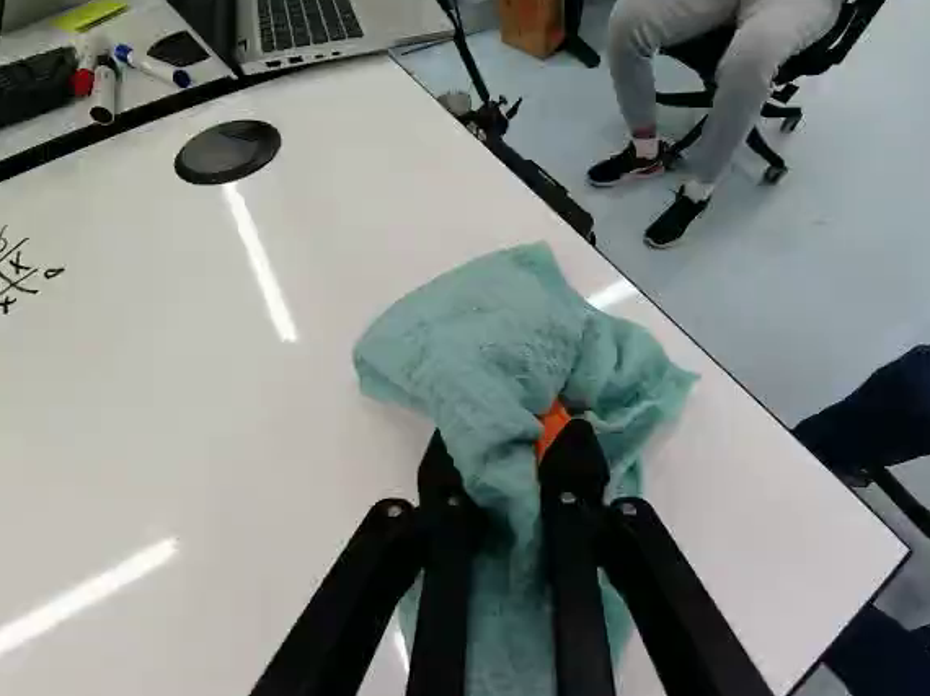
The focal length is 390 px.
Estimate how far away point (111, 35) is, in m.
0.451
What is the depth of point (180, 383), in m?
0.225
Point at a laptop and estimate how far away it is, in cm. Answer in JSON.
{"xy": [276, 12], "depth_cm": 43.5}
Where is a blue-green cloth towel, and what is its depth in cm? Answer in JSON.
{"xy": [498, 338], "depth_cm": 12.7}
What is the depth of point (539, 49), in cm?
188.7
